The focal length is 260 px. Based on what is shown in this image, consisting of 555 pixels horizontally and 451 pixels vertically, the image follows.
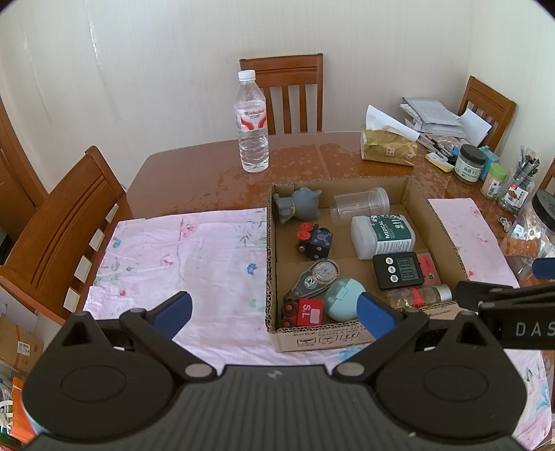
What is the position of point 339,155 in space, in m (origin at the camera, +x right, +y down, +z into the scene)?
(0.153, -0.185, 0.580)

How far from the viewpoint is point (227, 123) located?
48.59 inches

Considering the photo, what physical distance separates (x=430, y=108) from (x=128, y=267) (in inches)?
56.03

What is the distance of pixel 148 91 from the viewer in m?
1.049

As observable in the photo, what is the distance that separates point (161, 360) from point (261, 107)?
0.479 m

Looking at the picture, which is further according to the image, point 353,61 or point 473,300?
point 353,61

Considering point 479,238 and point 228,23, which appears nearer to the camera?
point 479,238

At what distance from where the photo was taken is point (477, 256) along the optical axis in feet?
1.153

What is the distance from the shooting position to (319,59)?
97.8cm

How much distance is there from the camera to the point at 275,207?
41.3 centimetres

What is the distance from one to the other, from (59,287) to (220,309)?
35.3cm

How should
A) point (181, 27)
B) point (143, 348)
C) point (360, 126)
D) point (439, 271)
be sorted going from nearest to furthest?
point (143, 348) → point (439, 271) → point (181, 27) → point (360, 126)

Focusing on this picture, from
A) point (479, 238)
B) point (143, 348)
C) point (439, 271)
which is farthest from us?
point (479, 238)

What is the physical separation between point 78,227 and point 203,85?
943 mm

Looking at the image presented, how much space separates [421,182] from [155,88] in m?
1.234

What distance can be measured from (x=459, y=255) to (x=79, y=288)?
68.2 cm

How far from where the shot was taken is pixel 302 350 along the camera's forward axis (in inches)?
11.31

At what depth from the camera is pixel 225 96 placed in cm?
113.1

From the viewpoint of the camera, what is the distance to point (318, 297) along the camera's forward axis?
12.72 inches

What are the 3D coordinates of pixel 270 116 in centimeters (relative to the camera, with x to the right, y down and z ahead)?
(-2.4, -56.1, 115.8)

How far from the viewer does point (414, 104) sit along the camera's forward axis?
1.079 metres

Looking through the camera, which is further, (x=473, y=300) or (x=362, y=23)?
(x=362, y=23)

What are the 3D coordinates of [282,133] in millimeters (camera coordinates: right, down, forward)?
(38, -504, 1231)
